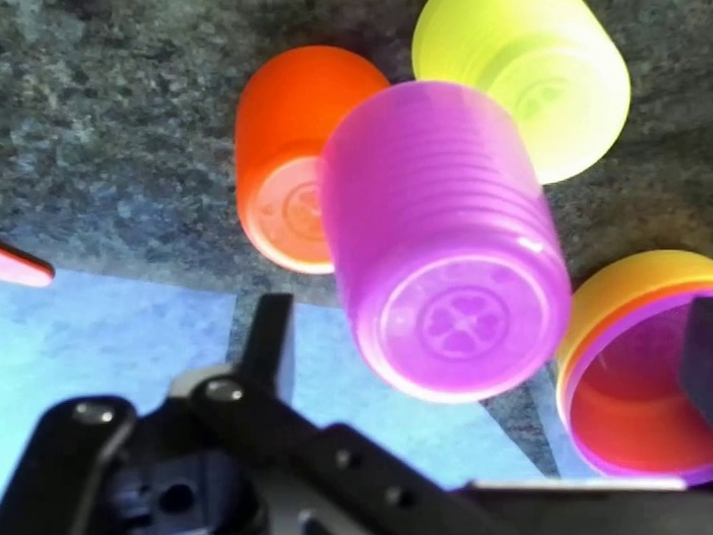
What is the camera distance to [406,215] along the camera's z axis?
0.173 meters

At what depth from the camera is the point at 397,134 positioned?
7.55 inches

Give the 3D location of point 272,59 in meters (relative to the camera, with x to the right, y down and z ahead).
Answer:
(-0.036, -0.090, 0.308)

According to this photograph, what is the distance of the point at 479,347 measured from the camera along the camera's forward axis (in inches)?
7.18

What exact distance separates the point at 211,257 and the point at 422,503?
0.293m

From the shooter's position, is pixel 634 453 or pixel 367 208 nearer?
pixel 367 208

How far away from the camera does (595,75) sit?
235mm

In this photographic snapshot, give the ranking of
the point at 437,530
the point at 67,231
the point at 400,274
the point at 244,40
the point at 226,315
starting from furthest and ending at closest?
the point at 226,315
the point at 67,231
the point at 244,40
the point at 400,274
the point at 437,530

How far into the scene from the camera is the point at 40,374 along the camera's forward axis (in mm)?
401

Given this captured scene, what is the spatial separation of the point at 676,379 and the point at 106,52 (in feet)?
1.094

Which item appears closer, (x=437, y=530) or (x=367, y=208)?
(x=437, y=530)

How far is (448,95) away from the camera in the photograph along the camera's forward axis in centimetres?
20.1

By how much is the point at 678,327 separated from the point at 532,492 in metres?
0.311

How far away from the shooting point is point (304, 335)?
39.4cm

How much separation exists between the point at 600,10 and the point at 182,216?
0.212 m

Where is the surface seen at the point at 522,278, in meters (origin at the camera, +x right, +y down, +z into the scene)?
(0.039, 0.003, 0.173)

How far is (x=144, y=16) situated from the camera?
29.9 cm

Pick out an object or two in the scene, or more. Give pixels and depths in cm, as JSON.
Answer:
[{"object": "orange cup", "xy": [295, 108], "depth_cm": 26.5}, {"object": "purple cup", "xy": [438, 183], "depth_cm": 17.6}, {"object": "yellow cup", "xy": [483, 16], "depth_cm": 25.4}]
